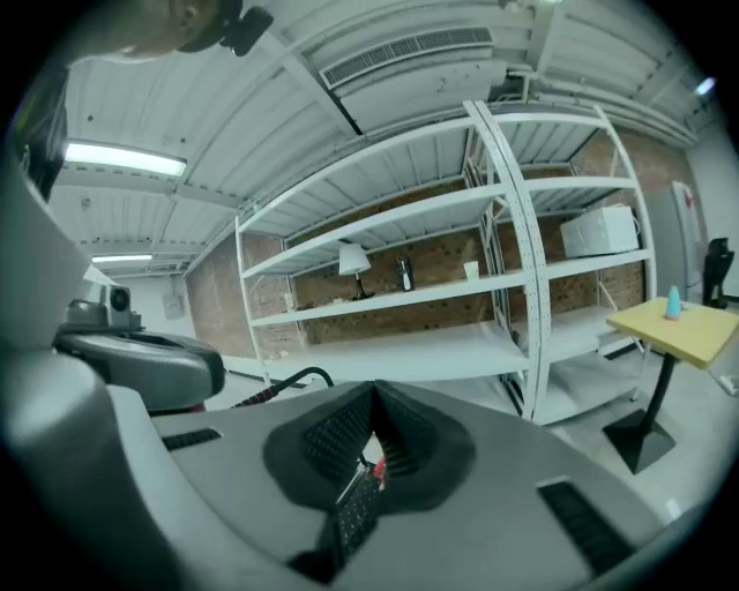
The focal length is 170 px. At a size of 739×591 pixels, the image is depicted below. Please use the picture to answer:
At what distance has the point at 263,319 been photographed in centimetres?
127.5

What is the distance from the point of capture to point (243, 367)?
262.2 cm

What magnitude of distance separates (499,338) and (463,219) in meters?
0.83

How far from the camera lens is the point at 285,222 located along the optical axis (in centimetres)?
146.4

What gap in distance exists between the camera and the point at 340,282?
5.729 ft

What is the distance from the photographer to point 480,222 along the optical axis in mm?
1172

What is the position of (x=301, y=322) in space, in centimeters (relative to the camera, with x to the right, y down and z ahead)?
(-88.7, 30.5, 199.3)

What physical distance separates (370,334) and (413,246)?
0.93m

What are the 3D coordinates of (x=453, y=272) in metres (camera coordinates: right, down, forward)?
(0.647, -0.204, 1.379)

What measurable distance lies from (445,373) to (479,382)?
27.35 inches

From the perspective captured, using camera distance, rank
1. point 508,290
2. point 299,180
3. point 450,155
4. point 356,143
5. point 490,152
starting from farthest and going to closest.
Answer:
point 299,180 → point 356,143 → point 508,290 → point 450,155 → point 490,152

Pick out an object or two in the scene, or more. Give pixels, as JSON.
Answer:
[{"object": "yellow tabletop", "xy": [688, 324]}]

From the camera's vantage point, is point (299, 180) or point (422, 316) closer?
point (422, 316)

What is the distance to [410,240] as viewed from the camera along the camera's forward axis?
139.2 centimetres

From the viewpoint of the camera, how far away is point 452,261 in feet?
4.50

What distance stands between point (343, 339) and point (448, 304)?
1118 millimetres

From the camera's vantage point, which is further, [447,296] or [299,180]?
[299,180]

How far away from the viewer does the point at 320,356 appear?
1472 mm
